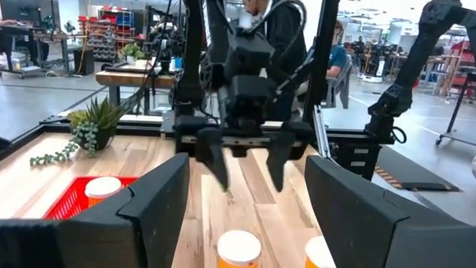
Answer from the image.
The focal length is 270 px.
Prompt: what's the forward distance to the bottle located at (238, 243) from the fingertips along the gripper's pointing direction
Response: 12.7 cm.

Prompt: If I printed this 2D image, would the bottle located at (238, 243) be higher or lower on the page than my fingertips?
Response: Lower.

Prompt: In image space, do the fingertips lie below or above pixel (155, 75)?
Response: Below.

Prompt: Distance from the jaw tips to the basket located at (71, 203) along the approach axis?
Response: 20.4 cm.

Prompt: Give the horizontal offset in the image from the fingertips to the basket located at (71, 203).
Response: Left by 22.4 cm.

